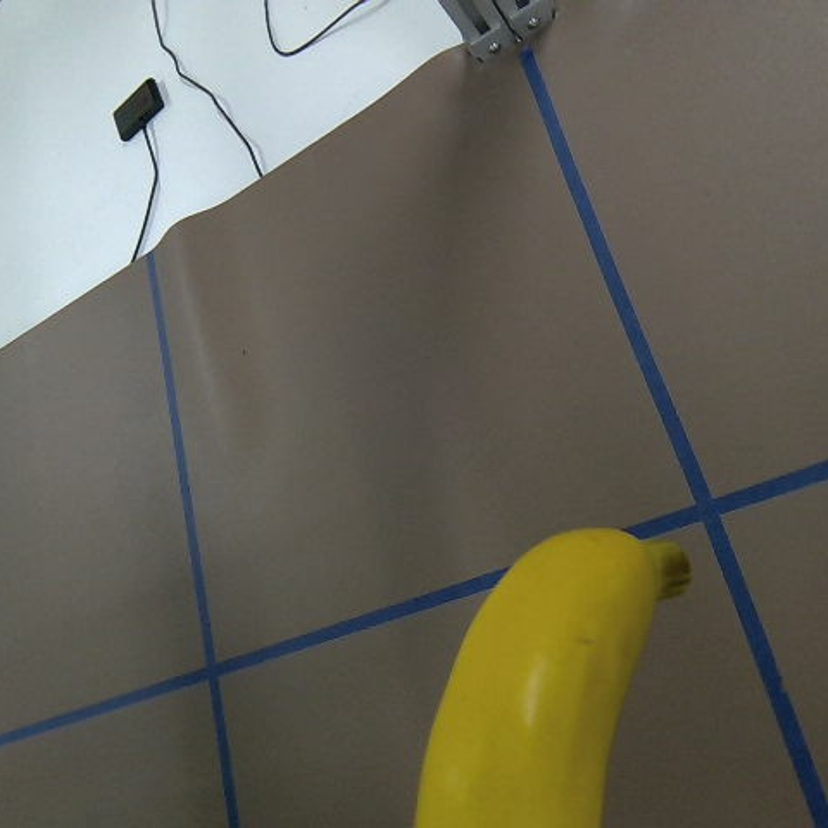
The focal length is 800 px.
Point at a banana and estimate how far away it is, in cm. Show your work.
Position in the image: (547, 659)
Opposite edges: (459, 654), (618, 712)
Apparent size = sqrt((618 - 459)^2 + (712 - 654)^2) = 169 px
True size ≈ 3.2 cm
Distance from the camera = focal length * true size / apparent size = 800 * 3.2 / 169 = 15.1 cm
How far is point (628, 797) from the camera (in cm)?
46.2
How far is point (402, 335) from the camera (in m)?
0.605
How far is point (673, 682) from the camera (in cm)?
46.2
